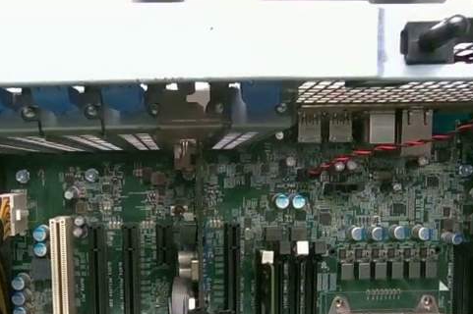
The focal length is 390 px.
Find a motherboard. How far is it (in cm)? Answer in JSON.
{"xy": [328, 260], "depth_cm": 23.8}
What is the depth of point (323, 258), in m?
0.223
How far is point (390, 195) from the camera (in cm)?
23.6
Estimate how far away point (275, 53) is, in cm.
8.4
